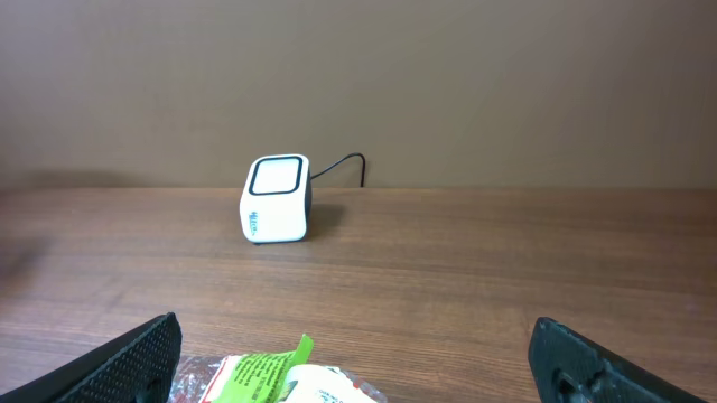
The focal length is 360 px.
Relative to the camera, the green packet sits at a depth of 259 mm.
Measured sideways from the fingers, the position of the green packet is 77 mm to the left.
In gripper coordinates, the vertical delta from the gripper's pointing axis to the green packet is 155 mm down.
